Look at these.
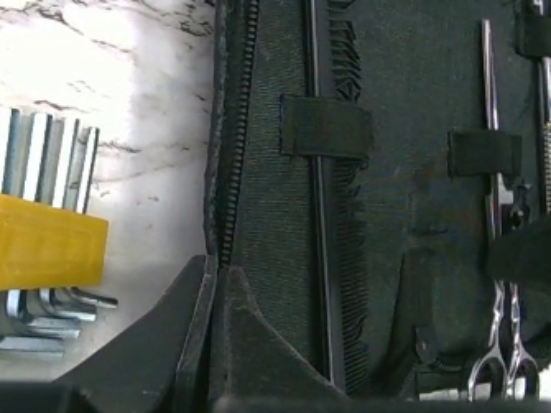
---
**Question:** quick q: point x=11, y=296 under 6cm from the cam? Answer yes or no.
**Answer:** No.

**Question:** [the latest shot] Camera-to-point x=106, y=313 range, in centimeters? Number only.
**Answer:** 16.7

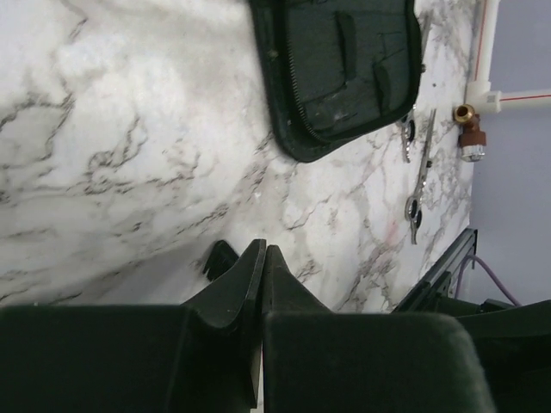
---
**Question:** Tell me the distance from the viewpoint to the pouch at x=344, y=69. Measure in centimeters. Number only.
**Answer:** 23.1

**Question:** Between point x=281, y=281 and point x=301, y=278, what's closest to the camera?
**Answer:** point x=281, y=281

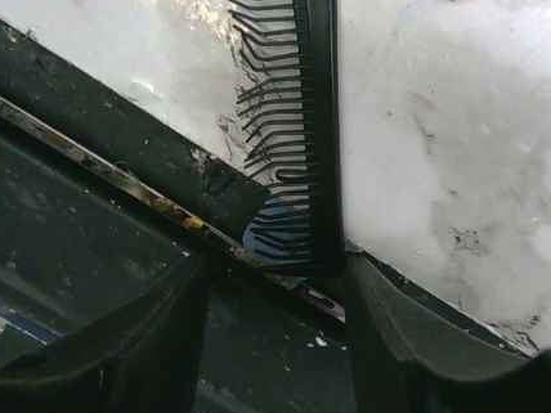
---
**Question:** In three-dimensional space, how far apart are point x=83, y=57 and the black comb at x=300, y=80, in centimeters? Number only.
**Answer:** 5.6

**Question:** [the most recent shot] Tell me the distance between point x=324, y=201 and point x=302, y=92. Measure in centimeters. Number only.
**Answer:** 3.0

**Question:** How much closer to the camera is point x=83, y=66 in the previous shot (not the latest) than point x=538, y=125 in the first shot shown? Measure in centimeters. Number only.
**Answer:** 14.3

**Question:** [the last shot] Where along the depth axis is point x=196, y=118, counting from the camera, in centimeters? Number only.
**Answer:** 13.2

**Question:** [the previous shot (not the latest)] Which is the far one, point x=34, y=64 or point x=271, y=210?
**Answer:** point x=271, y=210

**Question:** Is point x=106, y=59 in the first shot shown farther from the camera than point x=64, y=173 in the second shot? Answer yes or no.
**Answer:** Yes.

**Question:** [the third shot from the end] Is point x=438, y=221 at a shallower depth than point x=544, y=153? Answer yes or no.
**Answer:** Yes.

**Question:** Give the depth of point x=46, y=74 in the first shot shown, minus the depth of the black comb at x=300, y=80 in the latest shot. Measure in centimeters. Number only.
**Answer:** 3.5

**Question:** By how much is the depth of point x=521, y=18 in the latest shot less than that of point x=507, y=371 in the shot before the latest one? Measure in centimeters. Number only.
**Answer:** 9.5

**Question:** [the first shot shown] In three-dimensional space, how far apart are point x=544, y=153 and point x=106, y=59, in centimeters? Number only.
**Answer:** 17.6

